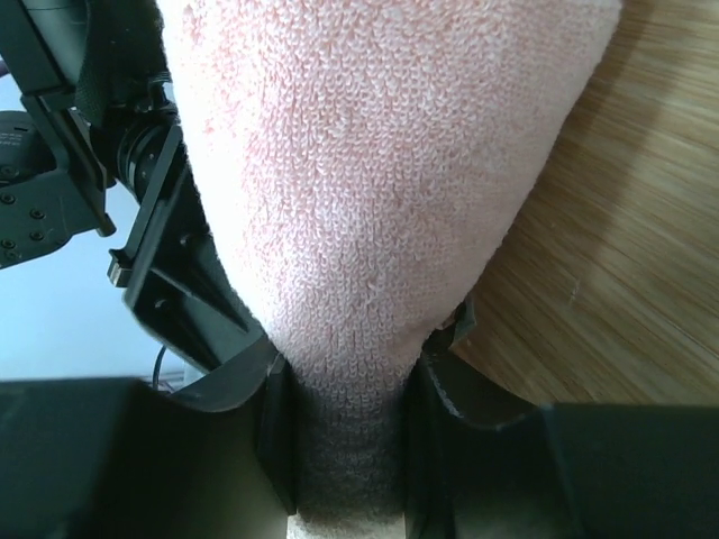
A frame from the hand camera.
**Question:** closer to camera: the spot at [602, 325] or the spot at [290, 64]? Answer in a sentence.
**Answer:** When the spot at [602, 325] and the spot at [290, 64] are compared by distance to the camera, the closer is the spot at [290, 64].

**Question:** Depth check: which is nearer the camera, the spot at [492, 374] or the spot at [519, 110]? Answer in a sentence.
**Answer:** Of the spot at [492, 374] and the spot at [519, 110], the one in front from the camera's view is the spot at [519, 110].

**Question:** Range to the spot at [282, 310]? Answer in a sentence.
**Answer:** The image puts the spot at [282, 310] at a depth of 86 millimetres.

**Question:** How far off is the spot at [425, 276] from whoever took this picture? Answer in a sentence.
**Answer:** Measured from the camera, the spot at [425, 276] is 81 millimetres away.

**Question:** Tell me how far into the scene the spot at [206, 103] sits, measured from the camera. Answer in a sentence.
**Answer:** The distance between the camera and the spot at [206, 103] comes out to 74 millimetres.

